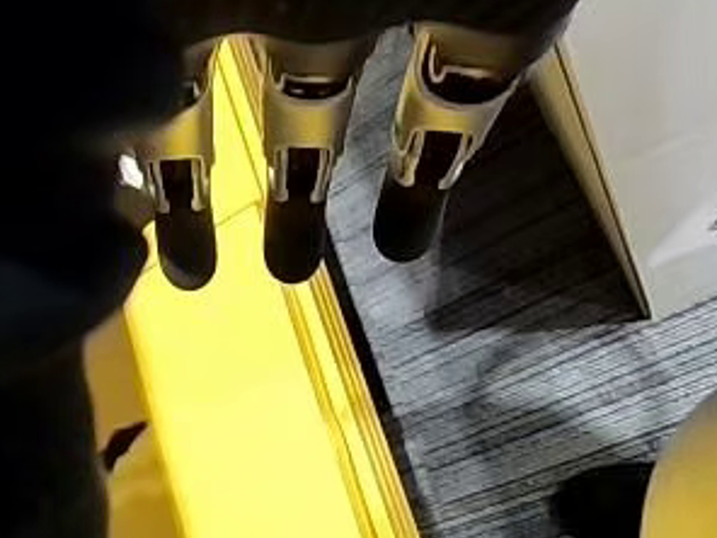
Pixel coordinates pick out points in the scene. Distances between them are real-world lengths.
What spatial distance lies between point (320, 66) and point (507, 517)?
0.55m

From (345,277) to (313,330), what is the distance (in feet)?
0.70

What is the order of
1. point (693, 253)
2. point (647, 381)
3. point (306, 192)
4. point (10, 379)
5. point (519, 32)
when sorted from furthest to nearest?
point (647, 381)
point (693, 253)
point (306, 192)
point (519, 32)
point (10, 379)

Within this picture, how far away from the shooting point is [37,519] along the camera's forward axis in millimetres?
57

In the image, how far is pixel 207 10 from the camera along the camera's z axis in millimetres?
64

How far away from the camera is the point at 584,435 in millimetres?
589

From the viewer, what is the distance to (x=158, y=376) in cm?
48.3

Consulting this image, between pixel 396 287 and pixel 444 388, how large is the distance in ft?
0.33

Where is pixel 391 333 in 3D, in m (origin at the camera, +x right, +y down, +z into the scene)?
(0.027, 0.057, 0.662)

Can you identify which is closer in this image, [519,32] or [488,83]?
[519,32]

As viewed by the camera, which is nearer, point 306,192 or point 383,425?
point 306,192

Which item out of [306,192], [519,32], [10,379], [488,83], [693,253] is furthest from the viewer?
[693,253]

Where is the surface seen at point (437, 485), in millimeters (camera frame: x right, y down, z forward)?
(67, 186, 626)

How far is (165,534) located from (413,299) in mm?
311

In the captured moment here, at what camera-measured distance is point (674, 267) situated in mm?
480

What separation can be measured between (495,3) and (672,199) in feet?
1.04

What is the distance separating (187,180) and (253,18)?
72 mm

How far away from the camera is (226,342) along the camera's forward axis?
47.1 cm

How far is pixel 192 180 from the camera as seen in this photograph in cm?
14.1

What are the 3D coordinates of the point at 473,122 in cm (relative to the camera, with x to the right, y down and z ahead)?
(1.7, -2.3, 12.7)

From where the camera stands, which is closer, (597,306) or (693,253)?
(693,253)

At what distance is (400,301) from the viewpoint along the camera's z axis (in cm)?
66.3

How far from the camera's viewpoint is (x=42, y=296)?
53 mm
